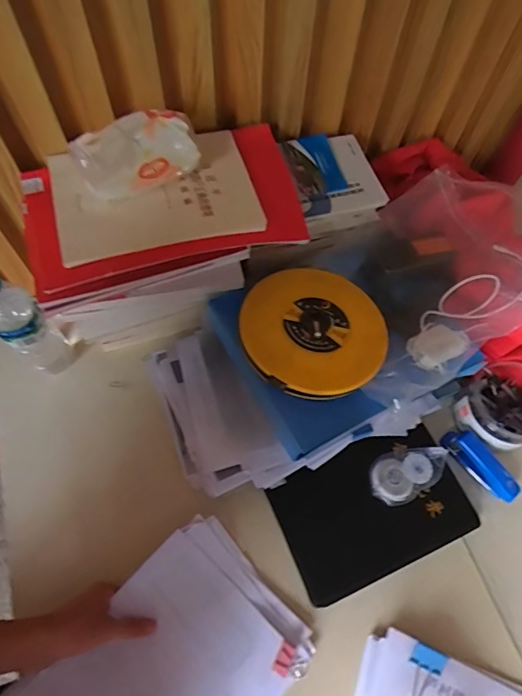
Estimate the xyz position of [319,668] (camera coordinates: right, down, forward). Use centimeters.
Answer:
(7.2, 39.5, 54.2)

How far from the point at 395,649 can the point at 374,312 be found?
1.377 feet

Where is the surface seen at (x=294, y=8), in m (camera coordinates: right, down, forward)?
(0.040, -0.402, 0.520)

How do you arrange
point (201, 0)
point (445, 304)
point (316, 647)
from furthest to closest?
point (445, 304) → point (316, 647) → point (201, 0)

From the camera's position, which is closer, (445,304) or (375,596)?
(375,596)

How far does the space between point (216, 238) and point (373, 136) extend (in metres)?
0.391

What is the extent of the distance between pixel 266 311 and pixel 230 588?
14.14 inches

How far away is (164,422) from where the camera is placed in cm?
68.2

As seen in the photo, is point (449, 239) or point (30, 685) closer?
point (30, 685)

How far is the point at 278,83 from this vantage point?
0.589 metres

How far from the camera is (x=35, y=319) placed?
0.583 meters

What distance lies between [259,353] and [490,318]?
0.340 m

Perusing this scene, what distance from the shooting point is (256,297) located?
0.566 metres

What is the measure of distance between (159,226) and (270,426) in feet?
0.956

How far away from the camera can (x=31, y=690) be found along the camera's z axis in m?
0.493

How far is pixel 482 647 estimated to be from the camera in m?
0.563

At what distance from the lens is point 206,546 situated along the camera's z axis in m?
0.575

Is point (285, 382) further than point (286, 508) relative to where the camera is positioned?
No

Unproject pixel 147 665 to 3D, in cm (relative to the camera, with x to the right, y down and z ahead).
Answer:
(-13.6, 38.1, 52.7)

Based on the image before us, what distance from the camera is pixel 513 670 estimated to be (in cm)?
55.3

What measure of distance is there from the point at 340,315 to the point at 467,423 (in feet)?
0.903

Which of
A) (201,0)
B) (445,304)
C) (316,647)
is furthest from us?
(445,304)

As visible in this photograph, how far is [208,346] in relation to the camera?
635mm
